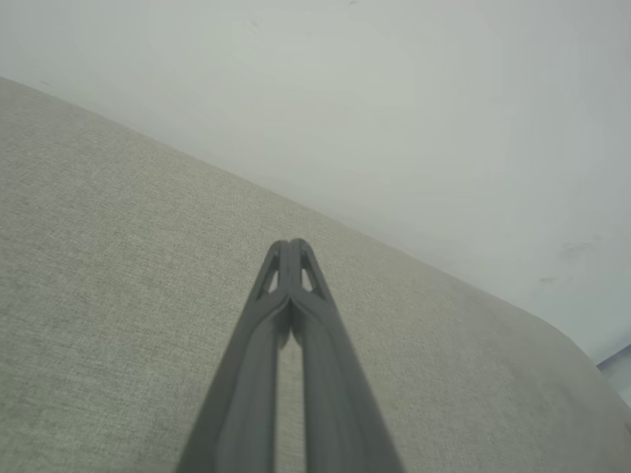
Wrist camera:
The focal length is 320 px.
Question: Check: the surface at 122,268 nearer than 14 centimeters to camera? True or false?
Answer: False

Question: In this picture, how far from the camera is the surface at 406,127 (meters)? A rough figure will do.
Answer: 0.57 meters

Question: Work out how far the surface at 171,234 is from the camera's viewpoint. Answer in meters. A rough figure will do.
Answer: 0.26 meters

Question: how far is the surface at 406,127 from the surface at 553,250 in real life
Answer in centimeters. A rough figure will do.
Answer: 50 centimeters

